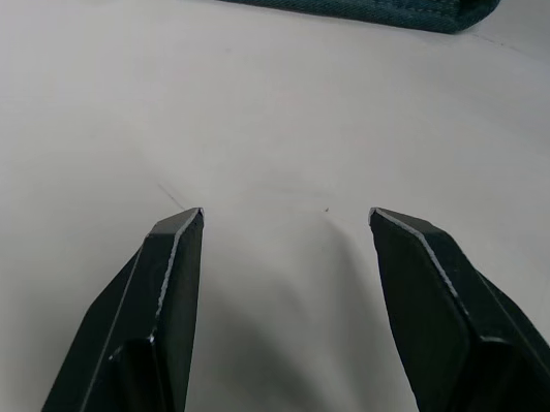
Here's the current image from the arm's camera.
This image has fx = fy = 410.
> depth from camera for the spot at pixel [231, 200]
13.1 cm
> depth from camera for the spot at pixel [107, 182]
13.2 cm
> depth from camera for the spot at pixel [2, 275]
11.0 cm
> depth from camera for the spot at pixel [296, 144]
14.7 cm
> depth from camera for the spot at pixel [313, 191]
13.5 cm
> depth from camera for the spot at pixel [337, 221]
12.8 cm
